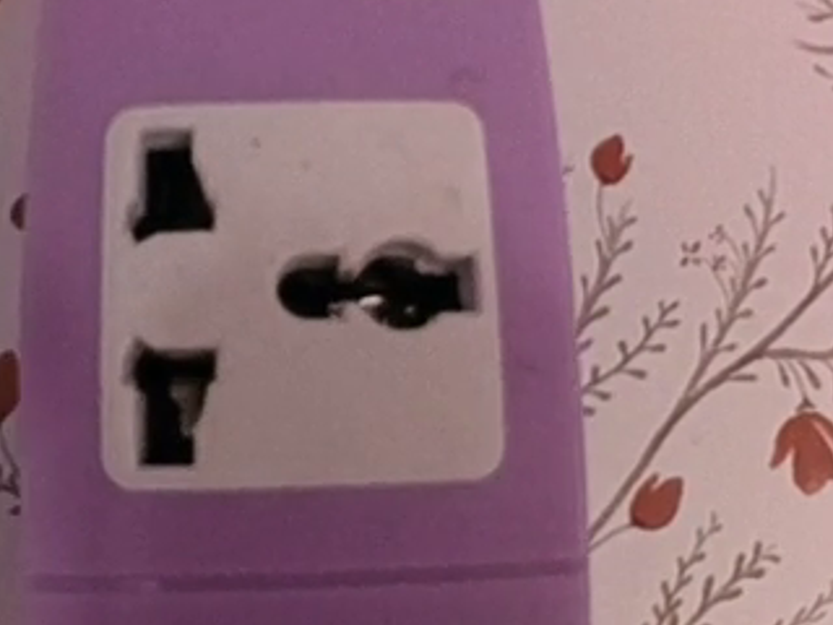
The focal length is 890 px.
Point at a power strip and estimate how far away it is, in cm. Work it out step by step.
Location: (308, 582)
Endpoints: (26, 384), (576, 376)
Apparent span = sqrt((576 - 26)^2 + (384 - 376)^2) = 550 px
Physical span ≈ 4.6 cm
Depth = focal length * physical span / apparent span = 890 * 4.6 / 550 = 7.4 cm
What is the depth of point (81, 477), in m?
0.070
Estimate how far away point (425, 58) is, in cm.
7.7
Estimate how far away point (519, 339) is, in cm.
7.3
